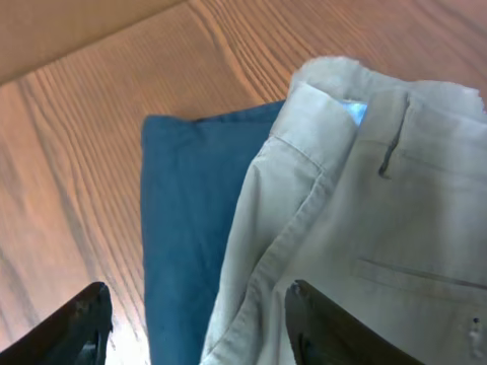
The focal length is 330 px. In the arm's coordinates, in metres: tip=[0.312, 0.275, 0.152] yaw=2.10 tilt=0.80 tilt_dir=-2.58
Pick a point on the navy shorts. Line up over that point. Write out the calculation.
Navy shorts: pixel (177, 223)
Going straight down, the gripper lands at: (205, 301)
Error right in the picture: about -0.022 m
Error up in the picture: about 0.059 m
Picture right, in the arm's axes = (cos(yaw), sin(yaw)) = (cos(2.10), sin(2.10)) = (-0.505, 0.863)
Picture up, in the arm's axes = (-sin(yaw), cos(yaw)) = (-0.863, -0.505)
Move = error right * picture right + error up * picture up = -0.022 * (-0.505, 0.863) + 0.059 * (-0.863, -0.505) = (-0.040, -0.049) m
Goal = tip + move = (0.312, 0.275) + (-0.040, -0.049) = (0.272, 0.226) m
Distance to move = sqrt((-0.040)^2 + (-0.049)^2) = 0.063 m
Already lined up (within 0.02 m)? 0.063 >= 0.02, so no
